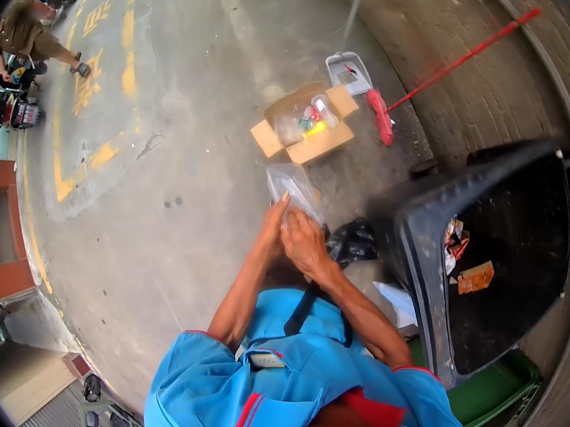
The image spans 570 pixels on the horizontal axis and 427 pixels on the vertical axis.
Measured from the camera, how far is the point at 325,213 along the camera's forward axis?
1.289 metres

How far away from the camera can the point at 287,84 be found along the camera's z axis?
49.40 inches

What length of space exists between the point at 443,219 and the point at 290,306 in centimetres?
39.2

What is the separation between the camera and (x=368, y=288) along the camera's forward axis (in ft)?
4.317

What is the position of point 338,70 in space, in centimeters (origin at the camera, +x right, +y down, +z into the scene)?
(32.3, -88.3, 120.1)

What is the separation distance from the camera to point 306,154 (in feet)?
3.533

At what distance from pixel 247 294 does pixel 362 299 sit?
0.739ft

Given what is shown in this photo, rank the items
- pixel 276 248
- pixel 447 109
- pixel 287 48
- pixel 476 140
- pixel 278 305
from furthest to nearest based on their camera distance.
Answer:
1. pixel 287 48
2. pixel 447 109
3. pixel 476 140
4. pixel 278 305
5. pixel 276 248

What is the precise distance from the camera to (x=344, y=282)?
1.360ft

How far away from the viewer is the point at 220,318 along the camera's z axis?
413 mm

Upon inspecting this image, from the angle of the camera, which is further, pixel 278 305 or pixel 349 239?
pixel 349 239

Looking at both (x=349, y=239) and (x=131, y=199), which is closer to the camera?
(x=349, y=239)

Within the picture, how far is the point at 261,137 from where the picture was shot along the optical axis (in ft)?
3.487

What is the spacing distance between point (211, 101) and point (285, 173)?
104.6cm

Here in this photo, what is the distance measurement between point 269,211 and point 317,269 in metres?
0.148

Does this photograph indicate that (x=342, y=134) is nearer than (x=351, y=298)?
No

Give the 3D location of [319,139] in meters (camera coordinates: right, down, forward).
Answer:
(0.163, -0.355, 1.061)

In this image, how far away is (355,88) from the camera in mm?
1158

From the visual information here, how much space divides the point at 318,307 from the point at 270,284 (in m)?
0.146

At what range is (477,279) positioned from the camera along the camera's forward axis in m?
0.721

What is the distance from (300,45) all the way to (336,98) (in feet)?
2.066

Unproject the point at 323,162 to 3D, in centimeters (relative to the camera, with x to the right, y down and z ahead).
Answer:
(21.5, -28.5, 125.6)

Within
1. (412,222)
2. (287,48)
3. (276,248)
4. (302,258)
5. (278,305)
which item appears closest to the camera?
(412,222)
